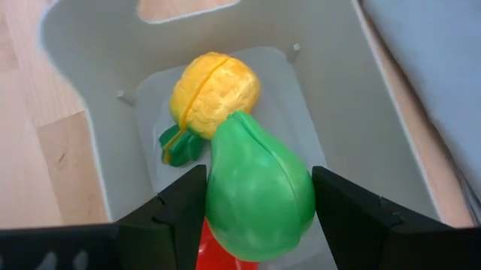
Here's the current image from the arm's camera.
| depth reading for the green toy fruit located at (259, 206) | 89 mm |
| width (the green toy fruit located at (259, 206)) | 47 mm |
